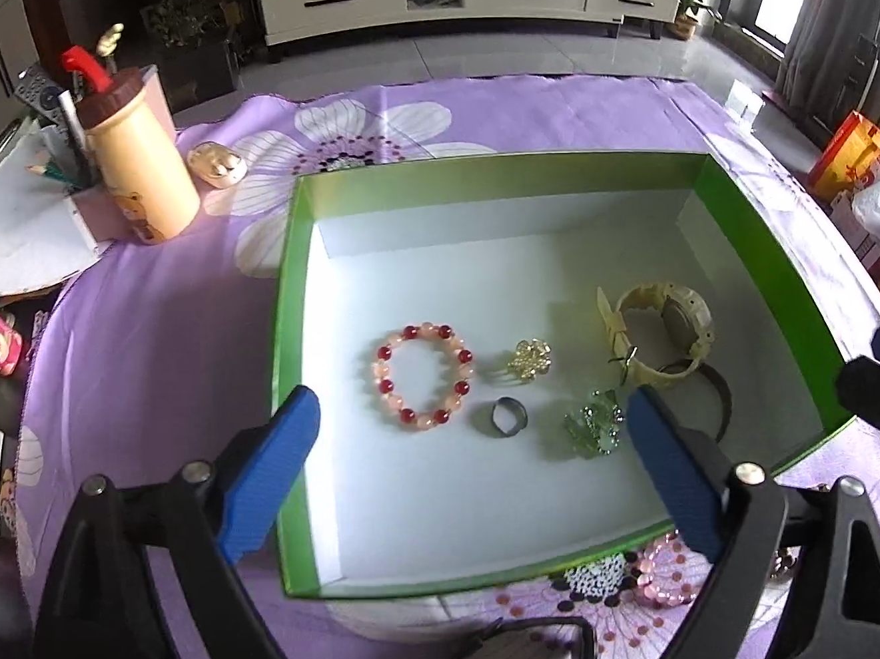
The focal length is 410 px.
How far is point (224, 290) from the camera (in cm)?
25.1
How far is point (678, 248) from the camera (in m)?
0.291
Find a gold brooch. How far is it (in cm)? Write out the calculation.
Position in the image: (529, 361)
Endpoints: (521, 383), (538, 339)
Size in pixels = √((538 − 521)² + (383 − 339)²) = 47 px
Actual size ≈ 2.7 cm
Distance from the camera = focal length × actual size / size in pixels = 410 × 2.7 / 47 = 23.6 cm
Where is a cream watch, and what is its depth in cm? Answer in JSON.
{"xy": [662, 336], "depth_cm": 24.2}
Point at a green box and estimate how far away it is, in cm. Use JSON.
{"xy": [289, 279], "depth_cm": 17.7}
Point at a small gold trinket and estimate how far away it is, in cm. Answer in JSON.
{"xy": [219, 163], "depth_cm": 31.2}
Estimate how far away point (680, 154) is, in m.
0.249
